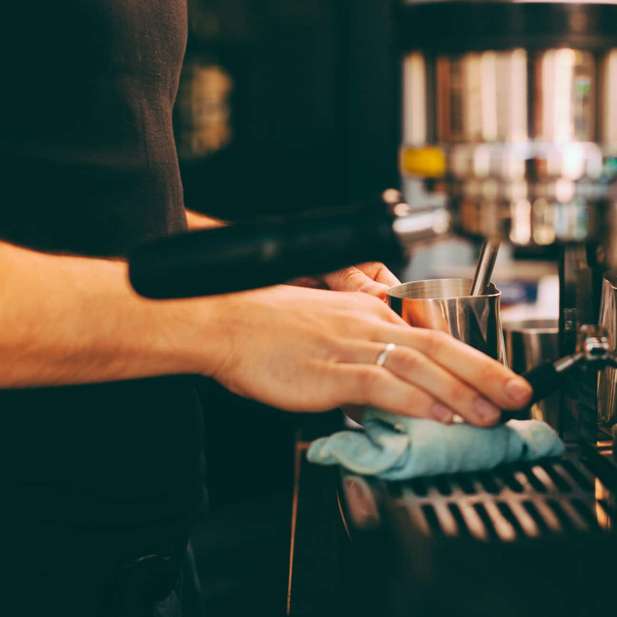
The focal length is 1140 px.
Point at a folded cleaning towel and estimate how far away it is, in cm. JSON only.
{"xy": [432, 446], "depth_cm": 61.6}
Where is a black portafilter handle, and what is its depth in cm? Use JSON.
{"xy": [261, 254], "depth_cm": 55.1}
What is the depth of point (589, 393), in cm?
71.0
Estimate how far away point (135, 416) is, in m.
0.793
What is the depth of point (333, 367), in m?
0.645
